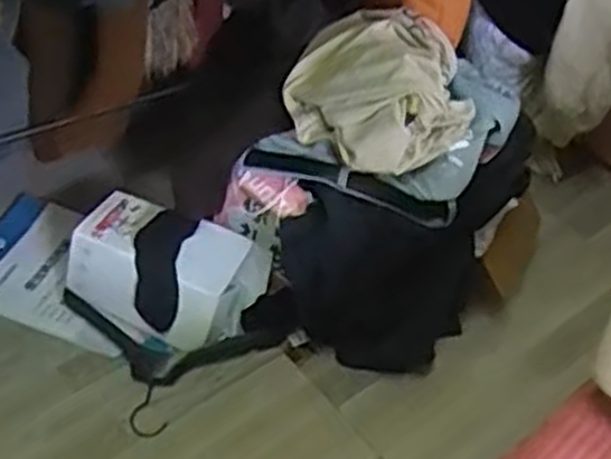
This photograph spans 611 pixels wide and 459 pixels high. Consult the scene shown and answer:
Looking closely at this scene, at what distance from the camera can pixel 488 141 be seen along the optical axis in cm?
114.1

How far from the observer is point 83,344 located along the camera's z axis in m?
1.277

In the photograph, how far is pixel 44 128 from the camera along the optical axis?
4.342 feet

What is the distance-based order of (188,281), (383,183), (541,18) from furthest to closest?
1. (541,18)
2. (188,281)
3. (383,183)

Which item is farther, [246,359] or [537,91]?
[537,91]

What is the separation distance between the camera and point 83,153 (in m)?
1.429

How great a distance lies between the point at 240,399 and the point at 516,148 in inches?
20.55

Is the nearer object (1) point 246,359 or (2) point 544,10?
(1) point 246,359

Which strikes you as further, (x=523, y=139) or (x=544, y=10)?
(x=544, y=10)

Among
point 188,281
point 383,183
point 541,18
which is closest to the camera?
point 383,183

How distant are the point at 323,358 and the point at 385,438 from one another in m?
0.145

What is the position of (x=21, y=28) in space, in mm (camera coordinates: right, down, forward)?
(-364, -257, 1097)

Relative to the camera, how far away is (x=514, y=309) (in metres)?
1.344

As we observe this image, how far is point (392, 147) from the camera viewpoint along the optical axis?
1108 millimetres

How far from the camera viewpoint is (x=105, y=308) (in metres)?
1.277

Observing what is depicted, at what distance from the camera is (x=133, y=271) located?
127.1 centimetres

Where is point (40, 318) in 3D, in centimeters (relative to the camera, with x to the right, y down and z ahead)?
(-40.5, 13.6, 129.9)

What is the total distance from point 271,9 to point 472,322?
0.609 meters

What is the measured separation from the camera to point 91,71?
1.224 m

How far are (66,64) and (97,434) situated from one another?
1.696ft

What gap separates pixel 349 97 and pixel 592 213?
59.1 cm

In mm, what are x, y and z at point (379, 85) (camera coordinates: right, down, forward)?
(96, -185, 1115)

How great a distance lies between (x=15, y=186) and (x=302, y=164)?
1.765ft
